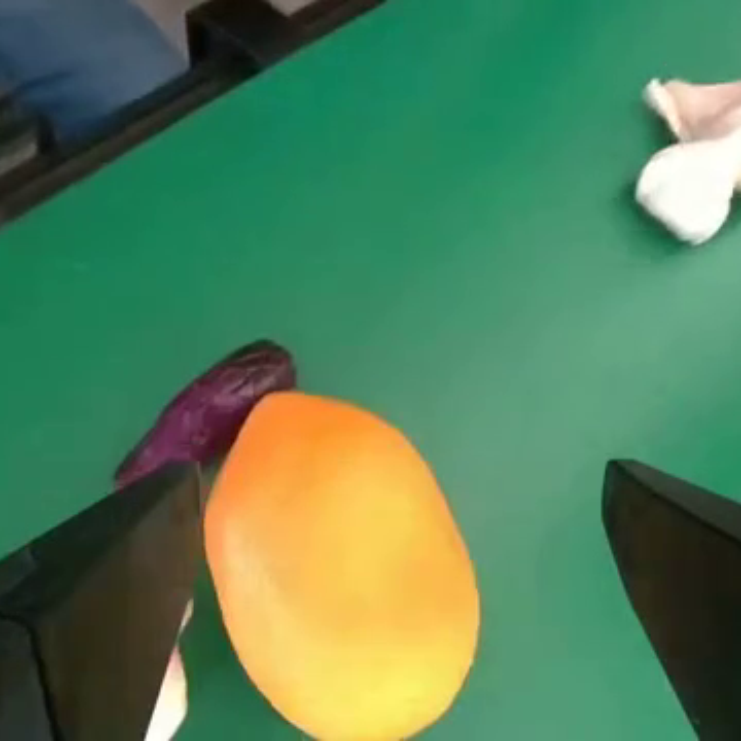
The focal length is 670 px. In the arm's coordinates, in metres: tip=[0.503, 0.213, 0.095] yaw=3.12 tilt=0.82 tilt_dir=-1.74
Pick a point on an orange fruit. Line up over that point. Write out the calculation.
Orange fruit: pixel (342, 565)
Going straight down, the gripper lands at: (368, 523)
Error right in the picture ≈ -0.005 m
Error up in the picture ≈ -0.008 m
Picture right, in the arm's axes = (cos(yaw), sin(yaw)) = (cos(3.12), sin(3.12)) = (-1.000, 0.022)
Picture up, in the arm's axes = (-sin(yaw), cos(yaw)) = (-0.022, -1.000)
Move = error right × picture right + error up × picture up = -0.005 × (-1.000, 0.022) + (-0.008) × (-0.022, -1.000) = (0.005, 0.008) m
New position = tip + move = (0.503, 0.213) + (0.005, 0.008) = (0.508, 0.221) m
Length of the move = √(0.005² + 0.008²) = 0.009 m
Lined up before moving (within 0.02 m)? 0.009 < 0.02, so yes
